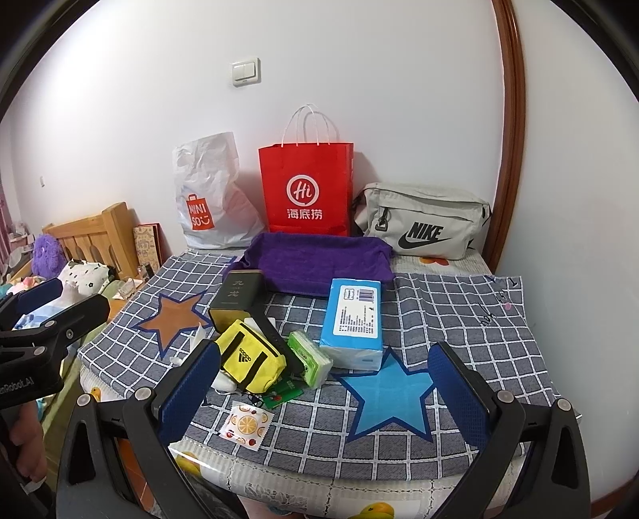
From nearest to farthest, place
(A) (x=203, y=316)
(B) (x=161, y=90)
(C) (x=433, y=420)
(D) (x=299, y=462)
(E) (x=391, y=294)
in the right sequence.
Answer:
(D) (x=299, y=462) → (C) (x=433, y=420) → (A) (x=203, y=316) → (E) (x=391, y=294) → (B) (x=161, y=90)

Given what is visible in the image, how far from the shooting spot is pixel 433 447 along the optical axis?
234mm

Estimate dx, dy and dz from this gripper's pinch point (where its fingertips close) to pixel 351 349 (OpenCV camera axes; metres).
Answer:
(0.036, 0.071, 0.199)

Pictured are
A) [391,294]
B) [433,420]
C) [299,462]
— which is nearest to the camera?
[299,462]

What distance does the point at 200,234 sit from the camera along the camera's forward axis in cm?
63.9

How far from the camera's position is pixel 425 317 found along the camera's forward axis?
16.77 inches

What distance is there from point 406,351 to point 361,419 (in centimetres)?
14.4

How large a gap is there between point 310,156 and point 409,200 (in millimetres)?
272

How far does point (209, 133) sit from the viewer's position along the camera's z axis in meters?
0.65

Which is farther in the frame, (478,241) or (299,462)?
(478,241)

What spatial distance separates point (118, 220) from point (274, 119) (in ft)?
2.57

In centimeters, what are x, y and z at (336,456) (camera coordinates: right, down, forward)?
(1.5, 22.6, 23.9)

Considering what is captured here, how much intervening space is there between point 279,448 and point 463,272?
0.57m

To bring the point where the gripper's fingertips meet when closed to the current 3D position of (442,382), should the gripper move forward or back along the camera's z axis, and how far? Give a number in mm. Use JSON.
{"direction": "back", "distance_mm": 41}

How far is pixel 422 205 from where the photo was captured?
22.95 inches

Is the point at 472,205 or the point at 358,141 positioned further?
the point at 358,141

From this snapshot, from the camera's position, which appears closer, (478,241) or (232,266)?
(232,266)

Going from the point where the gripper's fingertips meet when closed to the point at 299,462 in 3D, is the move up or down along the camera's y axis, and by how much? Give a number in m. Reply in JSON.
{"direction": "down", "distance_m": 0.195}

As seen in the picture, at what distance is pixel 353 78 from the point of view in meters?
0.52

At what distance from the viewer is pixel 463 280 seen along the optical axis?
0.54 meters

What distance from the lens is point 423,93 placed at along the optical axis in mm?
518

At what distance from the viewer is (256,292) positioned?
1.409 feet

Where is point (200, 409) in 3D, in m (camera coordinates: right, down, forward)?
(-0.181, 0.200, 0.285)

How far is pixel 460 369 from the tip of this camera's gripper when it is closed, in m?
0.07

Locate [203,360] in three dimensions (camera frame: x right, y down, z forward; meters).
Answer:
(-0.049, 0.035, 0.086)

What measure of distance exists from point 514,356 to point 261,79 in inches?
36.26

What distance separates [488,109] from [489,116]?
0.02 metres
